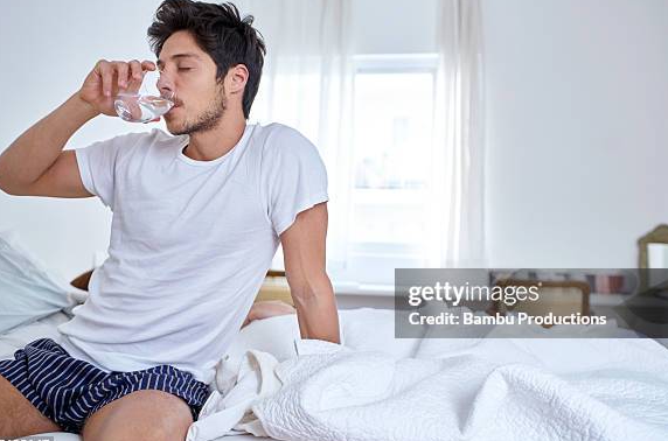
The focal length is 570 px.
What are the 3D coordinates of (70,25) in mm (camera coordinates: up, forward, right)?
(1080, 3124, -1454)

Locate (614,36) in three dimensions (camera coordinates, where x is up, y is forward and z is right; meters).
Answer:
(1.08, 3.35, 1.65)

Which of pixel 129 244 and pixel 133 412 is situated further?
pixel 129 244

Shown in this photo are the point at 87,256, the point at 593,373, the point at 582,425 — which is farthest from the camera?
the point at 87,256

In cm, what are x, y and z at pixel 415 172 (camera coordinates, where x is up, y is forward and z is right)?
(31, 362, 52)

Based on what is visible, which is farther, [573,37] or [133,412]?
[573,37]

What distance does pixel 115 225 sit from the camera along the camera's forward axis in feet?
4.07

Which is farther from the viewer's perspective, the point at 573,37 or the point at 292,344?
the point at 573,37

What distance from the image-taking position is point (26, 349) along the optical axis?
45.1 inches

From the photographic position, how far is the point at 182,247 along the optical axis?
115cm

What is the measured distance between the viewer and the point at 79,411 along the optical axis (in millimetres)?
972

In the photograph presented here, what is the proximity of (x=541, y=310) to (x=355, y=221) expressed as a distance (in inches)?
50.3

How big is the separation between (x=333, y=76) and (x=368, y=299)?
1.37 m

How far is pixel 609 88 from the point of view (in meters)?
3.34

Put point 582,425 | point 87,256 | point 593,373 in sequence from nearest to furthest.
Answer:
point 582,425, point 593,373, point 87,256

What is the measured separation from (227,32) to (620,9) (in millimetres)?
2954

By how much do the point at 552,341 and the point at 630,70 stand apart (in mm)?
2593

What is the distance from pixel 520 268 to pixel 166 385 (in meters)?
2.72

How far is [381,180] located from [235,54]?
2.42 meters

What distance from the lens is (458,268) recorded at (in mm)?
3298

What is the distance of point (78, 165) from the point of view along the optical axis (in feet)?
4.11

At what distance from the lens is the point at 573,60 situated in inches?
132

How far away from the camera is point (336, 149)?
3.39 m
